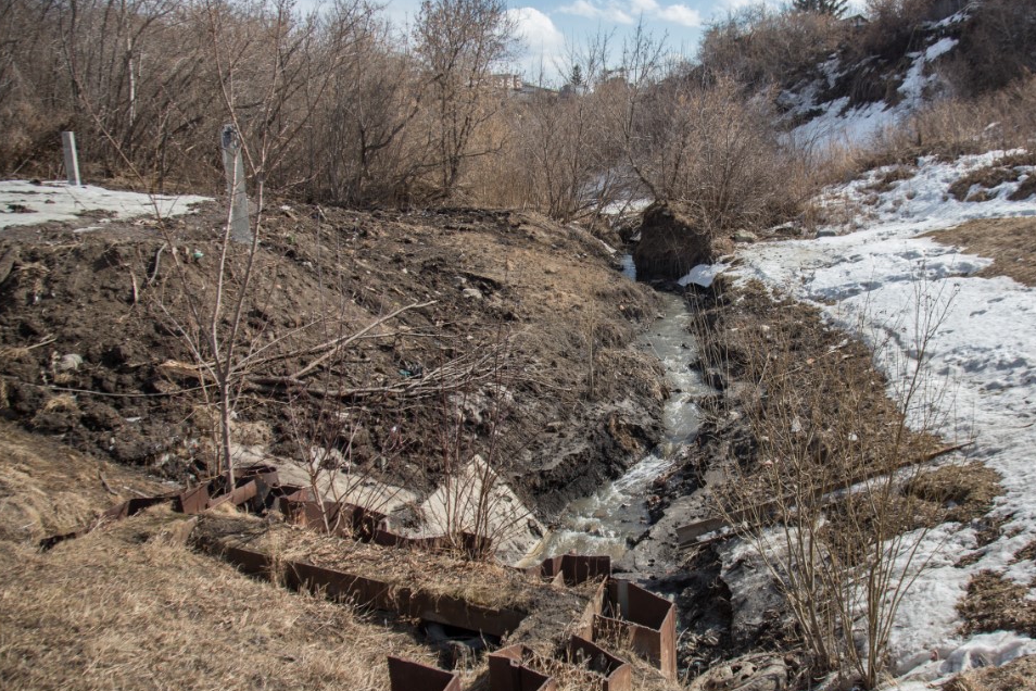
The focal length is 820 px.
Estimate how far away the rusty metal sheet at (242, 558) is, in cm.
342.8
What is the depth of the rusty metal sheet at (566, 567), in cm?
391.2
